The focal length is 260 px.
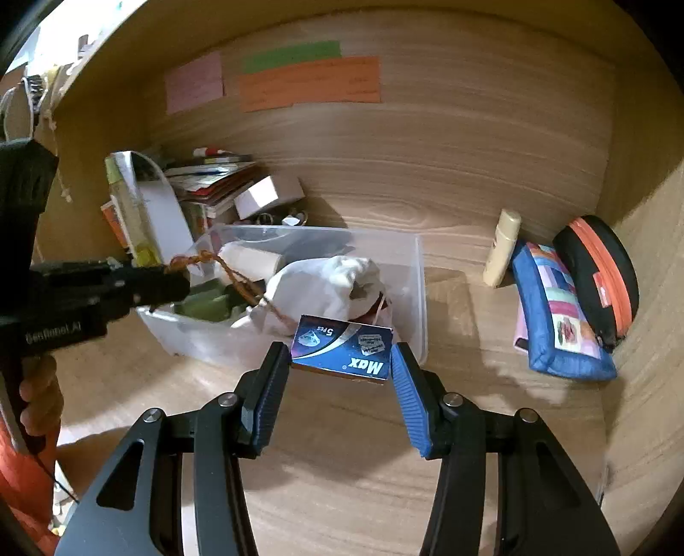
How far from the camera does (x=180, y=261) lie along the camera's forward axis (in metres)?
0.154

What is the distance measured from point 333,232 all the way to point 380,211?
103 millimetres

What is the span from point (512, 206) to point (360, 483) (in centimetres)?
34.8

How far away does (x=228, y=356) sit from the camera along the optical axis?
0.707ft

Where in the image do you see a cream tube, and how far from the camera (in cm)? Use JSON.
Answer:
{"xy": [502, 248], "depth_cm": 26.6}

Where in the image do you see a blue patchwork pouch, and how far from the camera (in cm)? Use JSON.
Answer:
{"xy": [556, 312], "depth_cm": 18.2}

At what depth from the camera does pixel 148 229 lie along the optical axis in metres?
0.353

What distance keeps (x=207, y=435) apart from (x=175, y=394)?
21.1 centimetres

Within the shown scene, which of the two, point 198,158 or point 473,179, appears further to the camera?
point 198,158

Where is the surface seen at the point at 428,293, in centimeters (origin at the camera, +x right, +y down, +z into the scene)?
(11.1, 1.1, 30.9)

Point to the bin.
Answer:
(417, 300)

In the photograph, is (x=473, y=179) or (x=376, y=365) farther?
(x=473, y=179)

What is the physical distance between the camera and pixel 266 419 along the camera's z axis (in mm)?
75

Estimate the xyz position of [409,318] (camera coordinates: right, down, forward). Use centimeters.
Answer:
(7.8, 3.7, 27.5)

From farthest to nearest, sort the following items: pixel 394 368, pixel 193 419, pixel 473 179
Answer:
pixel 473 179, pixel 394 368, pixel 193 419

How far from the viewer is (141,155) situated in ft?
0.696

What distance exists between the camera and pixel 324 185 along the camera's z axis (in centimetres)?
35.6

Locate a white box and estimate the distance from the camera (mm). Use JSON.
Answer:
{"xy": [267, 197], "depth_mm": 312}

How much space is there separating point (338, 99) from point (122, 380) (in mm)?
428

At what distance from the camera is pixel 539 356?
0.172 meters

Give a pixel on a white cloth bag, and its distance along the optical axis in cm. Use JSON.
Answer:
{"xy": [325, 280], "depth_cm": 18.6}

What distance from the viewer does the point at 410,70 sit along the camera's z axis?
221 mm
